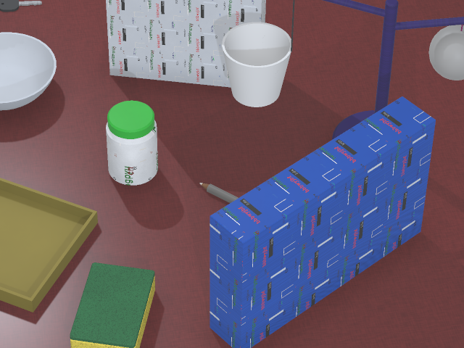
the box at 318,223 depth estimate ... 1.78 m
the cup at 257,61 depth estimate ... 2.04 m
the spot at 111,165 depth estimate ... 2.00 m
the key at 16,4 depth estimate ... 2.26 m
the spot at 171,154 depth estimate ... 2.05 m
